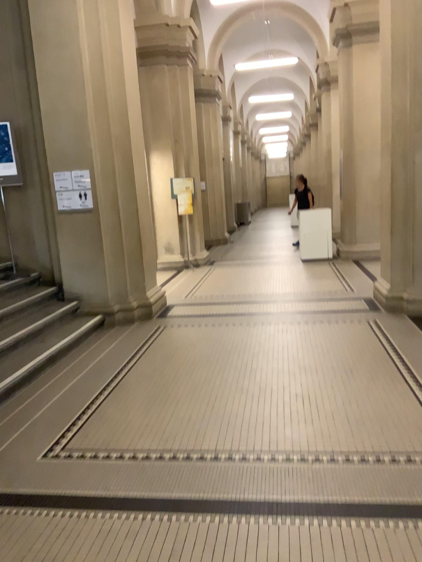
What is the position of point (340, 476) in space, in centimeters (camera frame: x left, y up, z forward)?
(-66, -100, 240)

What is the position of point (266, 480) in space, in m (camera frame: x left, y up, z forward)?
(-0.28, -1.03, 2.41)

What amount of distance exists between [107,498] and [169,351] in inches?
85.5

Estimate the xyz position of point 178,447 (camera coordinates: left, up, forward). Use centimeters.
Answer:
(20, -100, 279)

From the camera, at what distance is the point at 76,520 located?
2.20 m

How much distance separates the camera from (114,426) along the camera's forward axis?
10.2 feet

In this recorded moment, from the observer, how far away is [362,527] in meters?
2.05

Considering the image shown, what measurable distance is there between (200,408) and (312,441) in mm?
848

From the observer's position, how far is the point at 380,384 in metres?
3.45

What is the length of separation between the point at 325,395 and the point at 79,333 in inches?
106

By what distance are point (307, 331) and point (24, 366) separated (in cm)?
270

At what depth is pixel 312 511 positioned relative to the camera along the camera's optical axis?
2166 mm

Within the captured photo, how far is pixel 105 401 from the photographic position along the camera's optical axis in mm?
3473

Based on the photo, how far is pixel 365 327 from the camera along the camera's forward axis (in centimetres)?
483

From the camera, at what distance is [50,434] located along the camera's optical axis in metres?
3.04

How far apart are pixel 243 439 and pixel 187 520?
0.75 m

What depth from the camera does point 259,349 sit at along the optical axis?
439 cm
